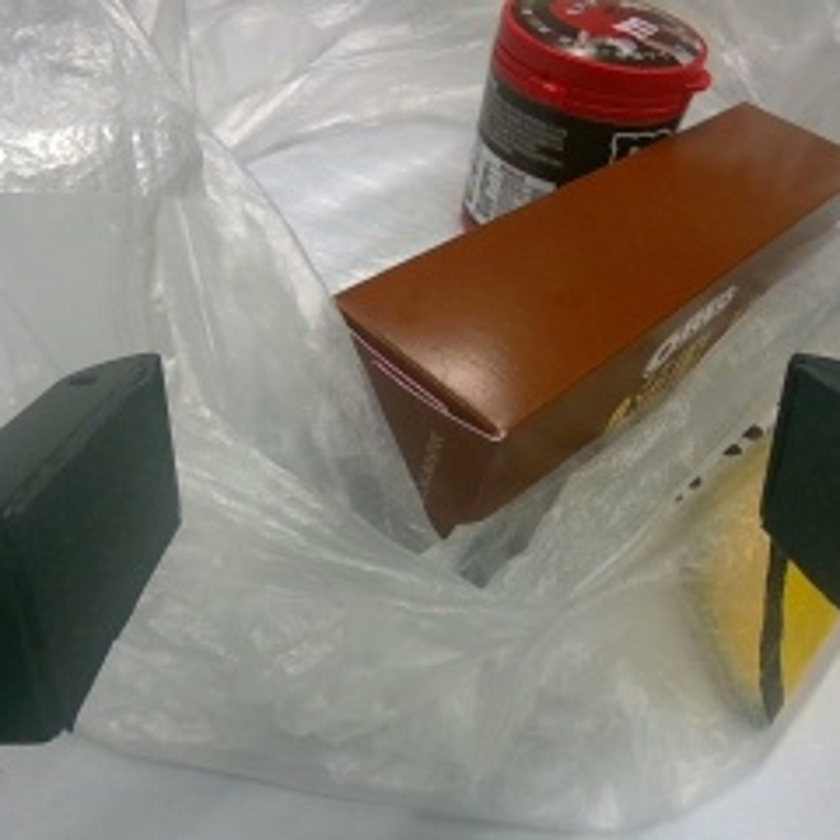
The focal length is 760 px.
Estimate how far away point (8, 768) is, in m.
0.14
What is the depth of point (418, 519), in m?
0.16
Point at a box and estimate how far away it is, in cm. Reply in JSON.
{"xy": [540, 323], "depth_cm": 16.0}
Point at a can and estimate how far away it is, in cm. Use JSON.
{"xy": [596, 78], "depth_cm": 21.3}
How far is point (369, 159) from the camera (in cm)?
30.3
